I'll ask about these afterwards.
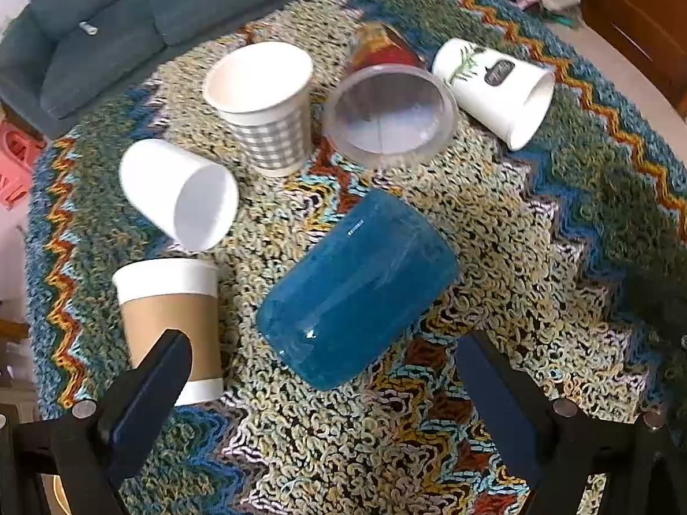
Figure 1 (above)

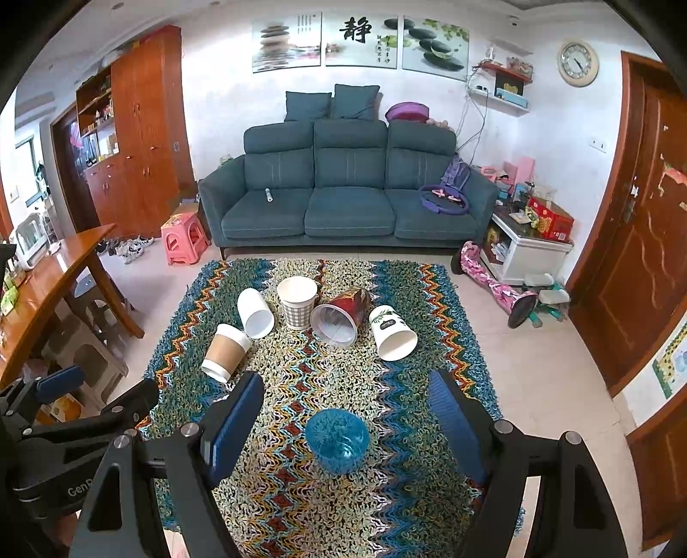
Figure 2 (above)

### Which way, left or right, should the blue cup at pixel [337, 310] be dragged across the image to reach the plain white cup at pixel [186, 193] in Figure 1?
left

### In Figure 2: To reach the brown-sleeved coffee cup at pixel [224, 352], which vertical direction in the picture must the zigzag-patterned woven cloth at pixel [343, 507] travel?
up

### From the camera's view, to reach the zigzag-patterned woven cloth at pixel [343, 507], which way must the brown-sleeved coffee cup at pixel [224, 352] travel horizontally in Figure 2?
right

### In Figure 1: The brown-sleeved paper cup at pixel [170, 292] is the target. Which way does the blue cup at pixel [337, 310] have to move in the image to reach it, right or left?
left

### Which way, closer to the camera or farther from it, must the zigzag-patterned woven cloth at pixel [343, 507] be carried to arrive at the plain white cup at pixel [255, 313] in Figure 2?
farther

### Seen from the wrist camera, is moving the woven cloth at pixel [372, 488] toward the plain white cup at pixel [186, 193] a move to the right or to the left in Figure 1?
left

